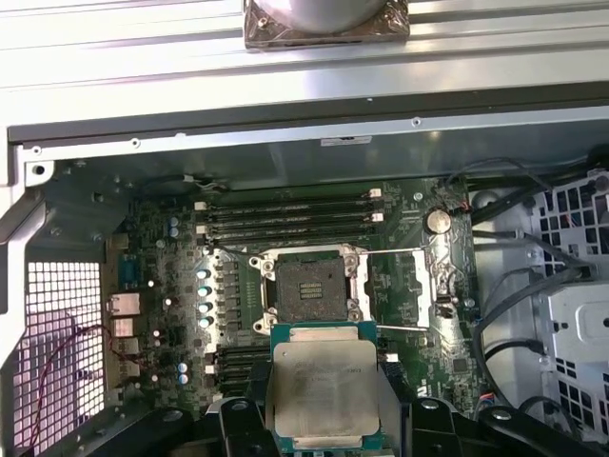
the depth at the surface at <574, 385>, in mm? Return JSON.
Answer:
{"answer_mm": 300}
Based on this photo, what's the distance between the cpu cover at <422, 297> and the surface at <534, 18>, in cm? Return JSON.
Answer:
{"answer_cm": 28.4}
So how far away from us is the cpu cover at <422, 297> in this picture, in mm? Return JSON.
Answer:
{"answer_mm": 322}
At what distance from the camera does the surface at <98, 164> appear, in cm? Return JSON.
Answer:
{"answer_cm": 23.4}
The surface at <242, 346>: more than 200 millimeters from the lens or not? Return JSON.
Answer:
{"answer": true}
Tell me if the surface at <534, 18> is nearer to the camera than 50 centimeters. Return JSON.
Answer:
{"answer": true}
